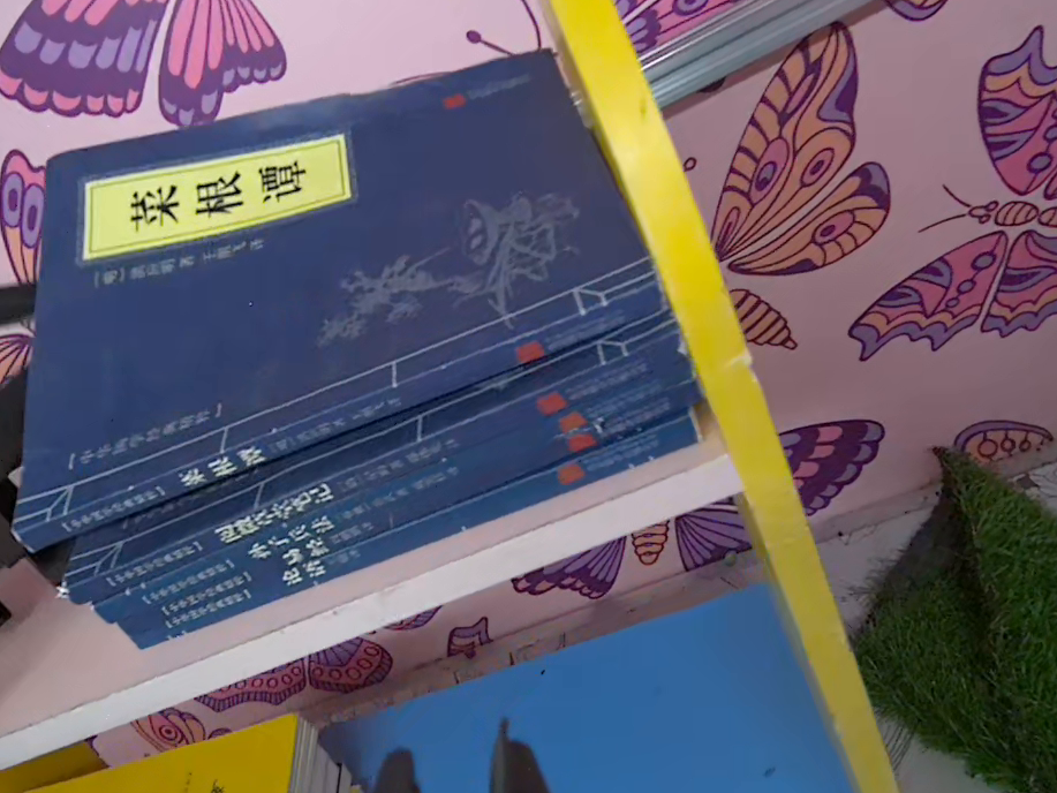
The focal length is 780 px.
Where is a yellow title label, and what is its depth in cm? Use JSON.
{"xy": [151, 209], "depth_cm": 24.4}
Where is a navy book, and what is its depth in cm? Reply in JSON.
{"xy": [297, 266], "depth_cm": 21.8}
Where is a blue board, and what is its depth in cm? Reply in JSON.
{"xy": [666, 718], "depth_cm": 44.2}
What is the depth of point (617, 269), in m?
0.186
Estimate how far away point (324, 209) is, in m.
0.229
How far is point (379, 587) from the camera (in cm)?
21.8
